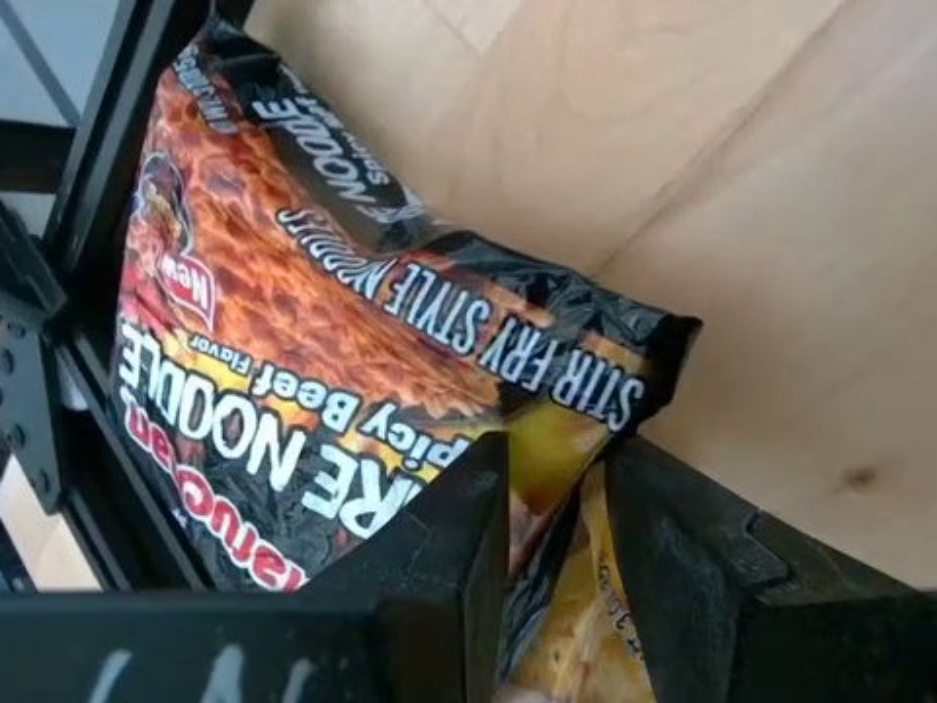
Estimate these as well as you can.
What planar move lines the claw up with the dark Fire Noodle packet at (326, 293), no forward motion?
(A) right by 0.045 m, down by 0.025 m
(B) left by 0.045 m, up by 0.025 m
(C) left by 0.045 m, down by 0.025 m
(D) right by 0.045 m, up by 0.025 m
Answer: (B) left by 0.045 m, up by 0.025 m
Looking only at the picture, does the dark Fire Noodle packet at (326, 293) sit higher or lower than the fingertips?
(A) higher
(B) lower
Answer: (A) higher
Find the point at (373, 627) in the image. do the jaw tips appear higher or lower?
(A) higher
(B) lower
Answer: (A) higher
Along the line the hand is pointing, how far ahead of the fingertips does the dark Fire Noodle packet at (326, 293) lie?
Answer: 0.022 m
